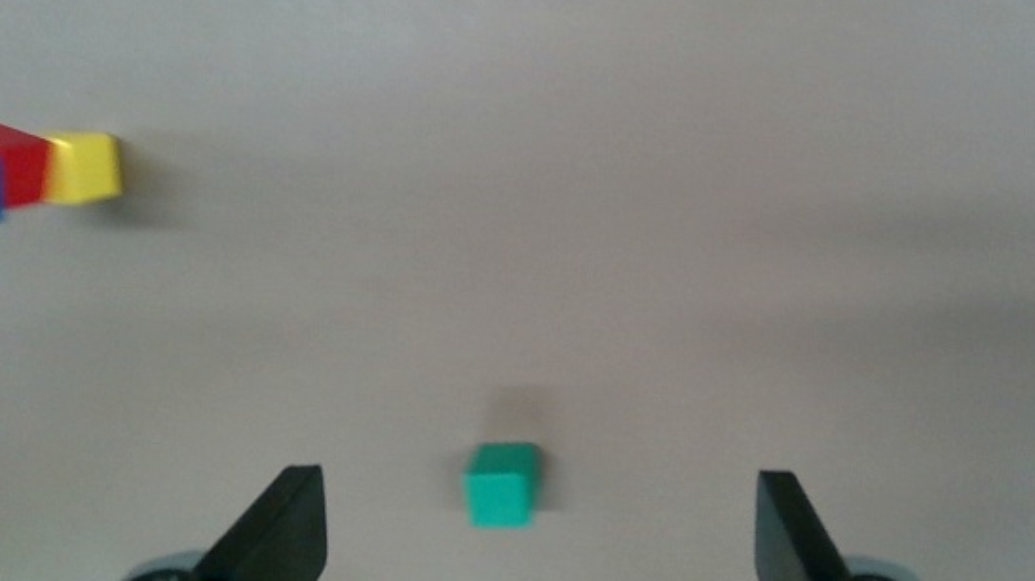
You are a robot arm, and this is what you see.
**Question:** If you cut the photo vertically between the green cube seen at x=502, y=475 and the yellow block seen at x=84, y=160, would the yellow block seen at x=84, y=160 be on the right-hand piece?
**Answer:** no

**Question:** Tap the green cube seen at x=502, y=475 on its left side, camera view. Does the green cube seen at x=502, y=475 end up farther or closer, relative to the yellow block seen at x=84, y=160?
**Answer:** farther

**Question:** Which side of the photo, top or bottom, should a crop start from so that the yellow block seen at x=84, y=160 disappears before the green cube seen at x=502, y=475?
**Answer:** top

